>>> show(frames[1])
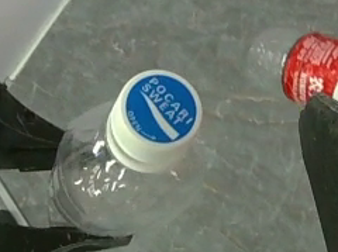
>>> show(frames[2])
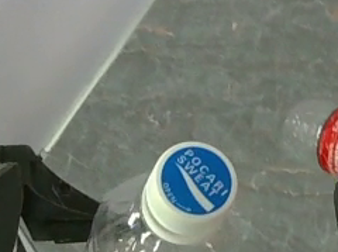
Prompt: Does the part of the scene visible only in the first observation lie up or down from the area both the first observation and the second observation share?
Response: down

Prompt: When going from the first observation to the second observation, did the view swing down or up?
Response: up

